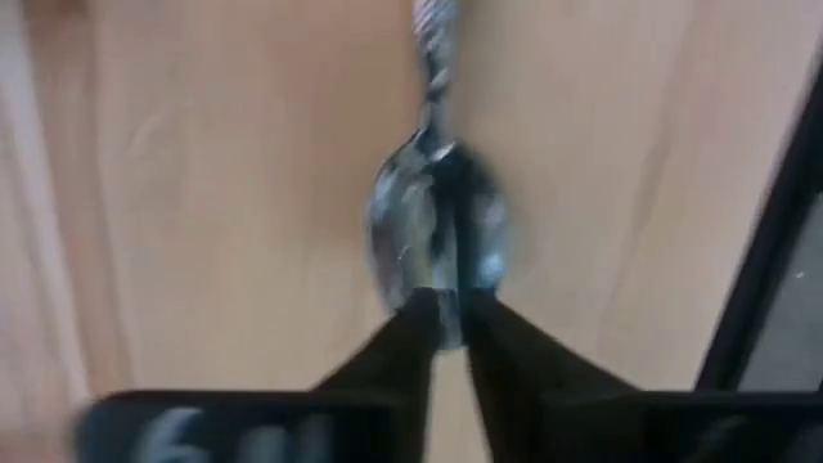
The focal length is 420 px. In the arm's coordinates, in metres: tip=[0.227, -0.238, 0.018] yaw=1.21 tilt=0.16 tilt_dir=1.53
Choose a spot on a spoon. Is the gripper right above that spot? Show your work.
Spoon: pixel (437, 238)
Spot straight below the gripper: (439, 283)
Offset right in the image: about 0.000 m
Offset up in the image: about 0.014 m
Image right, in the arm's axes = (cos(yaw), sin(yaw)) = (cos(1.21), sin(1.21)) = (0.353, 0.936)
Image up, in the arm's axes = (-sin(yaw), cos(yaw)) = (-0.936, 0.353)
Move = offset right * image right + offset up * image up = 0.000 * (0.353, 0.936) + 0.014 * (-0.936, 0.353) = (-0.013, 0.005) m
New position = tip + move = (0.227, -0.238) + (-0.013, 0.005) = (0.214, -0.233) m
Distance to move = sqrt((-0.013)^2 + 0.005^2) = 0.014 m
Lined up (within 0.02 m)? 0.014 < 0.02, so yes
